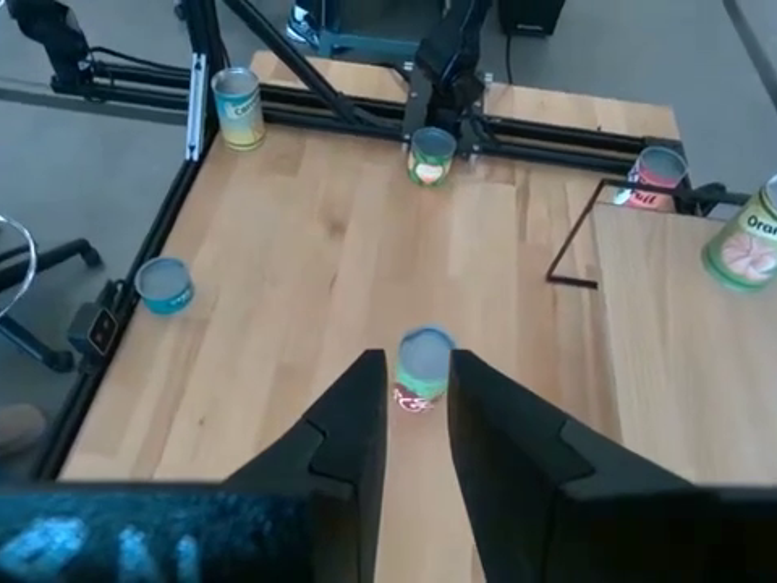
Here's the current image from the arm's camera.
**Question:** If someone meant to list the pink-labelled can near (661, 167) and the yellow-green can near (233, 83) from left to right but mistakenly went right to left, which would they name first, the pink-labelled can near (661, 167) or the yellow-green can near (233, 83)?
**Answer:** the pink-labelled can

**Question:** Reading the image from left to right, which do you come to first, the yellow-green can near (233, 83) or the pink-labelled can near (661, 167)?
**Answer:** the yellow-green can

